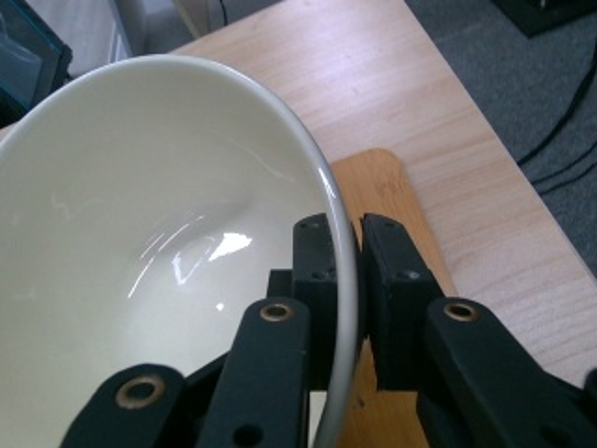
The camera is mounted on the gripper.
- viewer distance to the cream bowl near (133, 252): 7.3 inches
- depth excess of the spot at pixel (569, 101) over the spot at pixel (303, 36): 26.3 inches
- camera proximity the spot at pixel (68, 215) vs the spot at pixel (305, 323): the spot at pixel (305, 323)
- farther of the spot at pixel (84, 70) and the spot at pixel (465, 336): the spot at pixel (84, 70)
